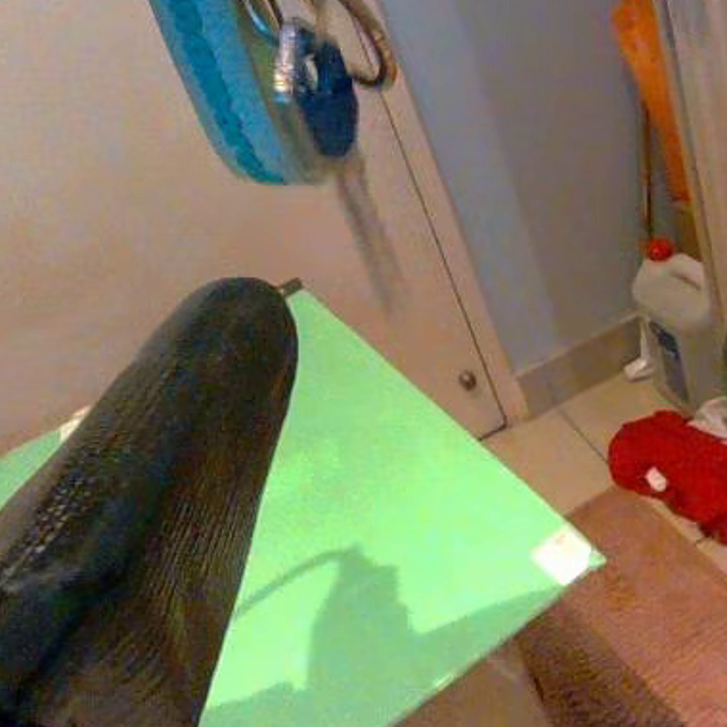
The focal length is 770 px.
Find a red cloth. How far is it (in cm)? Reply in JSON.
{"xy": [697, 475], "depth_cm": 102.6}
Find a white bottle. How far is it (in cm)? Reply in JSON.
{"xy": [682, 318], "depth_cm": 105.2}
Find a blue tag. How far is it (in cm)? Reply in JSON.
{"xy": [215, 12], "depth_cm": 11.1}
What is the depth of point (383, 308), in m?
1.142
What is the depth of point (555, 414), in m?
1.265
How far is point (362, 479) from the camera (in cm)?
49.8
